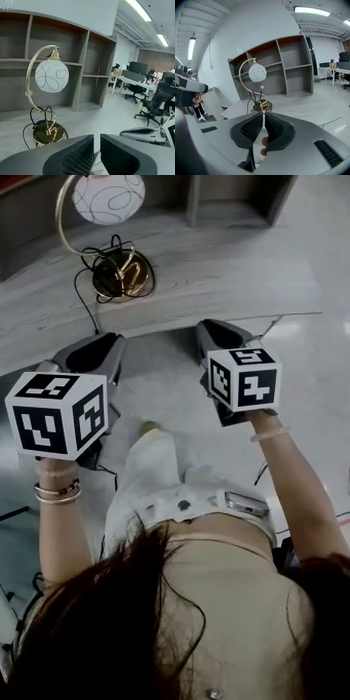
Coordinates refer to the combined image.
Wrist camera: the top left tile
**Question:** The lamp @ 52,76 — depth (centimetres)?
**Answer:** 27.5 centimetres.

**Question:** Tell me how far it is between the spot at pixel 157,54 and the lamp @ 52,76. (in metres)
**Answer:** Somewhere around 4.718 metres.

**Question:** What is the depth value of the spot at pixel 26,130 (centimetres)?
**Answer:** 35.6 centimetres, roughly.

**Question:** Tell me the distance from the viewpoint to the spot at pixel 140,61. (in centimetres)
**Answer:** 391.6 centimetres, roughly.

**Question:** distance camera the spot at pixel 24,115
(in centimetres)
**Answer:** Depth: 45.0 centimetres.

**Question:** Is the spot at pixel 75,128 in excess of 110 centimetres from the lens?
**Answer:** No

